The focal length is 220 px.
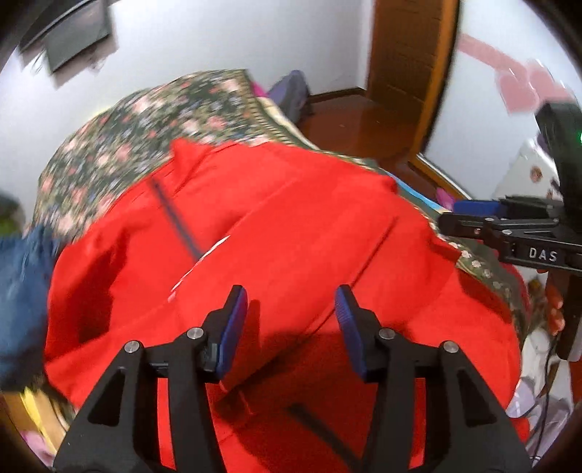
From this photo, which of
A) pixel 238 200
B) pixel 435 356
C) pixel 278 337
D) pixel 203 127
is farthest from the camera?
pixel 203 127

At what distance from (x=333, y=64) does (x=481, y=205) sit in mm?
1970

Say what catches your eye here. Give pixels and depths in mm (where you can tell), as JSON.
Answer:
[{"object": "large red jacket", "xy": [291, 225]}, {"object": "floral cover", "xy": [138, 124], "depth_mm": 426}]

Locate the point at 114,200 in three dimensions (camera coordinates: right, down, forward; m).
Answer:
(-0.260, -0.052, 0.249)

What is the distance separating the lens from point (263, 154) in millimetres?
239

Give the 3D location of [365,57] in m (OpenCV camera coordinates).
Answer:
(0.681, -1.658, 1.491)

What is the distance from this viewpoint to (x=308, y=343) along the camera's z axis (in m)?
0.115

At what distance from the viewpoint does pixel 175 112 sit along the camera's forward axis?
1.500 feet

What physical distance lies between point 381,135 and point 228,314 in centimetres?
162.6

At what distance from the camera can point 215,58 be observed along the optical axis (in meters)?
0.991

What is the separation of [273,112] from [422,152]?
0.920 meters

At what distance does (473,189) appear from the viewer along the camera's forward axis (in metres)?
0.863

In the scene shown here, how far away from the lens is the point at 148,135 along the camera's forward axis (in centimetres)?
43.3

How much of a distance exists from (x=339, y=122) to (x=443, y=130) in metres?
0.798

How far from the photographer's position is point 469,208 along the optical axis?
163 mm

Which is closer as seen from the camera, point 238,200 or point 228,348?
point 228,348

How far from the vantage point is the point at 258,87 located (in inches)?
24.31

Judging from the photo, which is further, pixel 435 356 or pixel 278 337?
pixel 278 337
